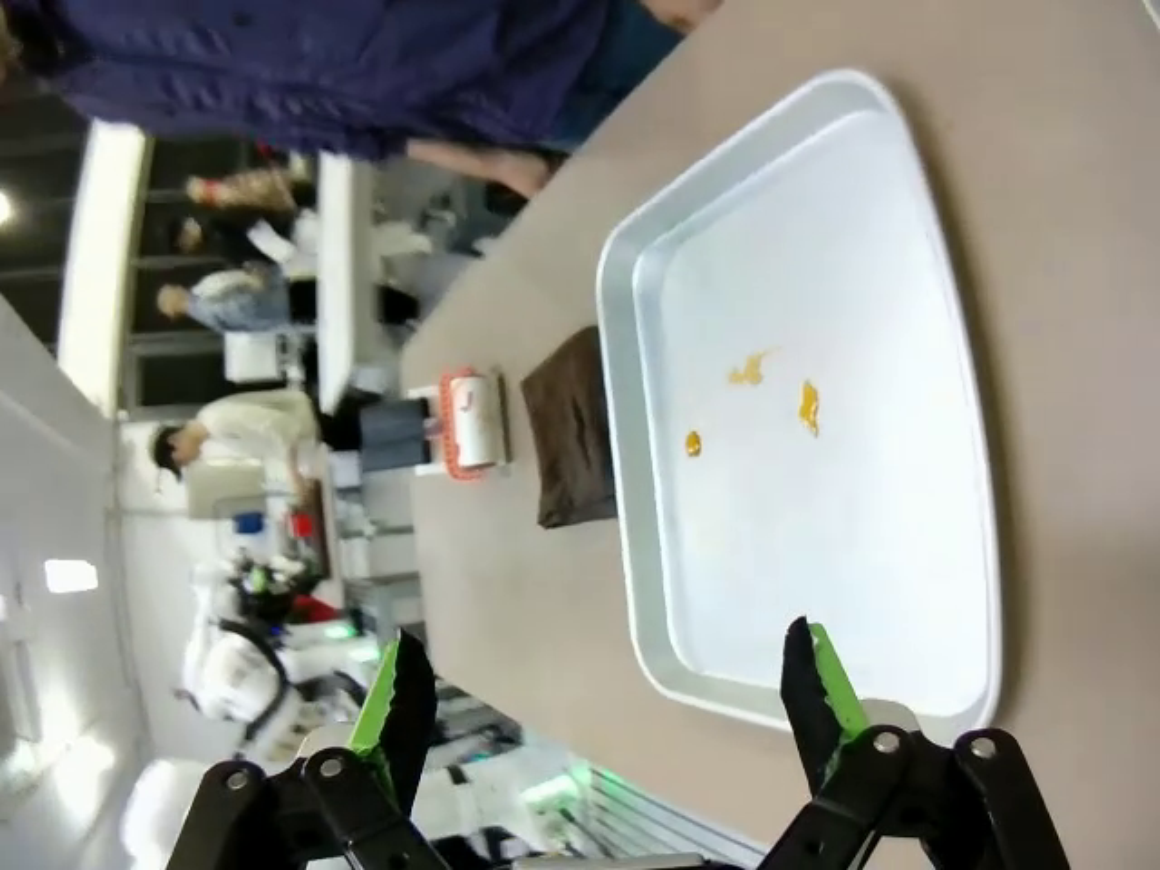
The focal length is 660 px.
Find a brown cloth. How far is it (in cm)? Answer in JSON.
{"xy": [566, 385], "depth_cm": 61.7}
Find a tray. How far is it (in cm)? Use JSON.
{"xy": [794, 252], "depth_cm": 37.1}
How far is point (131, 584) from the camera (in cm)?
443.9
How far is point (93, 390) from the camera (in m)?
4.34
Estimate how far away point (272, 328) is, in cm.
397.7
